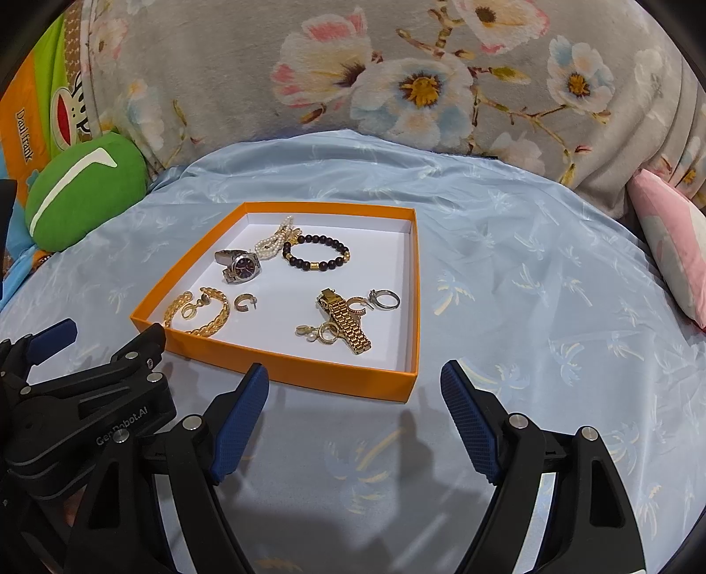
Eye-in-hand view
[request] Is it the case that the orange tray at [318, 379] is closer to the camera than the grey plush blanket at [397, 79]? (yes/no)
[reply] Yes
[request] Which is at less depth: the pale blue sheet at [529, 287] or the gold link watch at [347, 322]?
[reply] The gold link watch
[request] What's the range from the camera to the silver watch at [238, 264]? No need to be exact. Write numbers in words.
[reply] Two hundred twenty-eight millimetres
